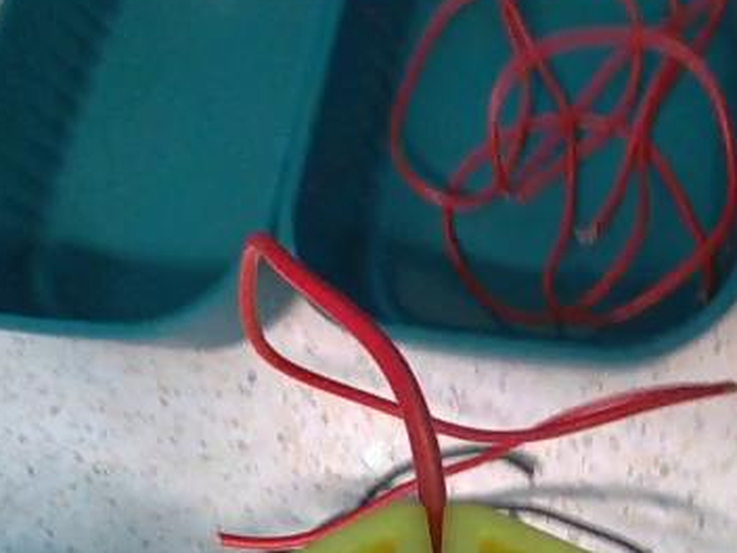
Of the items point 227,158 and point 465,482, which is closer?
point 465,482

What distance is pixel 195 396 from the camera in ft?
1.169

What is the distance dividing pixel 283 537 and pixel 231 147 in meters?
0.178

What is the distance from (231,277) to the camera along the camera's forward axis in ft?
0.959

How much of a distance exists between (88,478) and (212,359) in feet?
0.235

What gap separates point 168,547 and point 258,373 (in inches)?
3.02

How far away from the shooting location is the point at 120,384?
370mm

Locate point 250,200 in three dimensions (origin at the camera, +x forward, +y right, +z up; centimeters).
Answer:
(37.7, -5.3, 3.5)

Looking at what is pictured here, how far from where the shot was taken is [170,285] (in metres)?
0.375

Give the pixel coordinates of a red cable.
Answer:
(419, 438)

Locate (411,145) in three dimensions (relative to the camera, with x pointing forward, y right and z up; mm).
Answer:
(362, 19, 58)

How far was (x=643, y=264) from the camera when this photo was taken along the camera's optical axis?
31.1 cm

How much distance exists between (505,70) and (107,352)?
21.8cm

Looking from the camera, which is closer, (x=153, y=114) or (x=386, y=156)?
(x=386, y=156)

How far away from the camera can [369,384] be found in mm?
334

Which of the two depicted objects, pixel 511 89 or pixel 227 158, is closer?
pixel 511 89

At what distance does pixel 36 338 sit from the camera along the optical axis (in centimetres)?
39.2

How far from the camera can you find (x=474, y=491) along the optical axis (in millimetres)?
307
